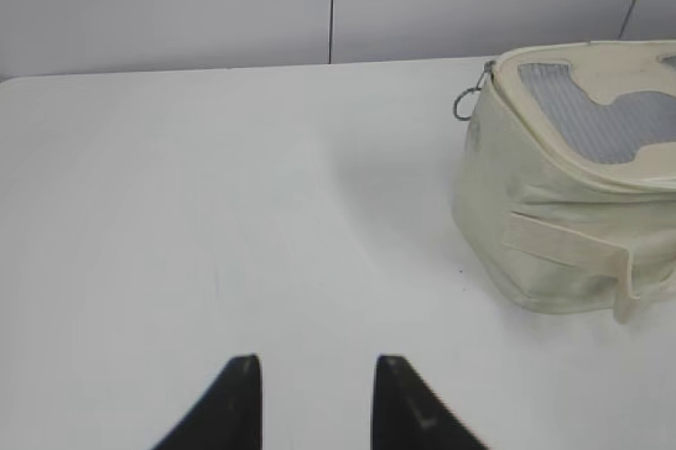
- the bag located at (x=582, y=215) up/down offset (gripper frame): 4 centimetres down
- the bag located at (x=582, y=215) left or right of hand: Right
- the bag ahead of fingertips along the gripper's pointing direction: 22 centimetres
